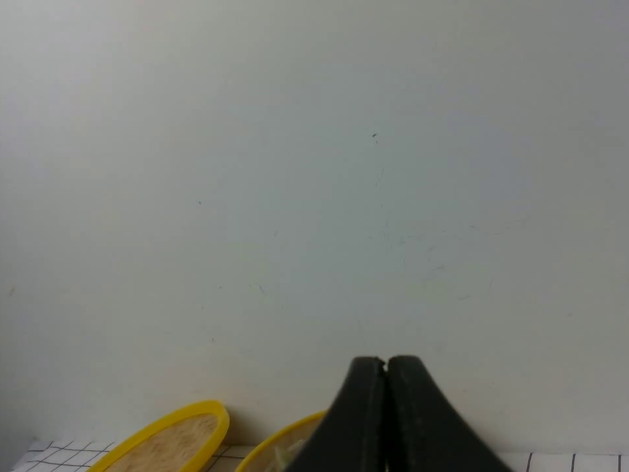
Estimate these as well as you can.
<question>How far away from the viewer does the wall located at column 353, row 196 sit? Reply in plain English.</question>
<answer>Close to 59.8 cm.</answer>
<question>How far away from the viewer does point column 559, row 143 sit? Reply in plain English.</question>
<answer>Close to 51.1 cm.</answer>
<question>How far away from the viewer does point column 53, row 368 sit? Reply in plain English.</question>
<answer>Close to 83.4 cm.</answer>
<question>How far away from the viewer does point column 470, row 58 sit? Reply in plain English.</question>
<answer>Close to 51.9 cm.</answer>
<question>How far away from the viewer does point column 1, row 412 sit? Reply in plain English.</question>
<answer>Close to 90.3 cm.</answer>
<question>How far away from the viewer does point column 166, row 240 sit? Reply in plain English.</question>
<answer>Close to 70.0 cm.</answer>
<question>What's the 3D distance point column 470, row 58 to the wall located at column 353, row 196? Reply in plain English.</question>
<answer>Roughly 17.1 cm.</answer>
